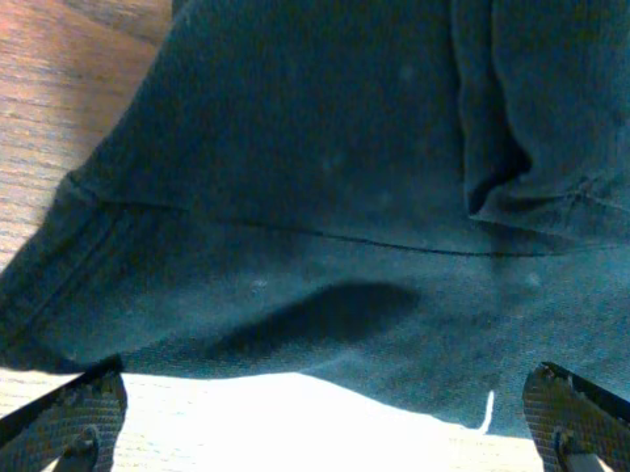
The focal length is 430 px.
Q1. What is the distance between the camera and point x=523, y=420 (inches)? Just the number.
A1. 5.6

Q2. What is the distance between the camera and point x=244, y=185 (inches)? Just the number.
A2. 4.2

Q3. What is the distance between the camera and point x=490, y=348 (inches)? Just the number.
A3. 5.1

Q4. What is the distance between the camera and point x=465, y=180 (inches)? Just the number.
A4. 4.4

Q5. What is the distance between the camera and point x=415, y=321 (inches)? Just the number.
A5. 4.9

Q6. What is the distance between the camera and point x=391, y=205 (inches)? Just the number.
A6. 4.4

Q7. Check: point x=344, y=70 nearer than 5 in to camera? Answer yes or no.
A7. Yes.

